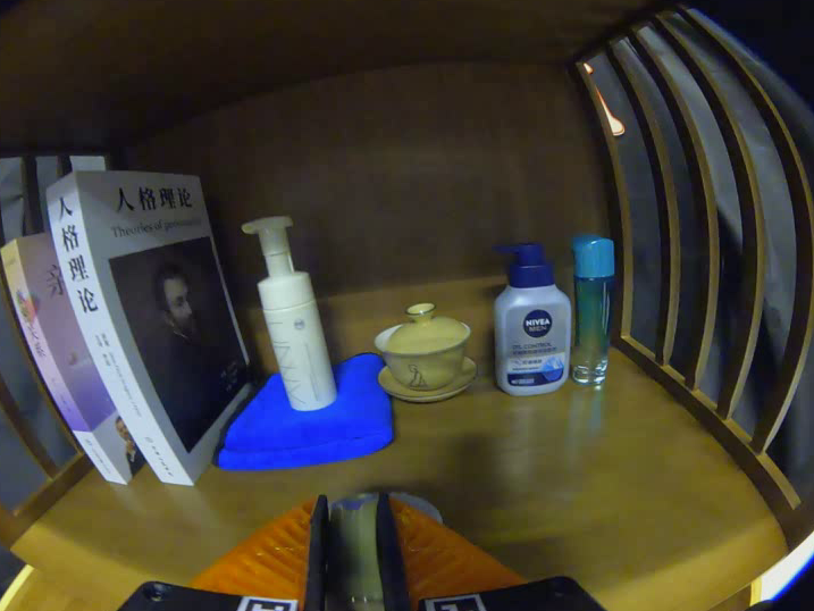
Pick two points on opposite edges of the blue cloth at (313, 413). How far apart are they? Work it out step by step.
Real size ≈ 12.7 cm
Opposite edges: (227, 430), (388, 400)
Size in pixels = √((388 − 227)² + (430 − 400)²) = 164 px
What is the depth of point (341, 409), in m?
0.277
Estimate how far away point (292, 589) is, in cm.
7.4
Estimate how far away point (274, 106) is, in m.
0.289
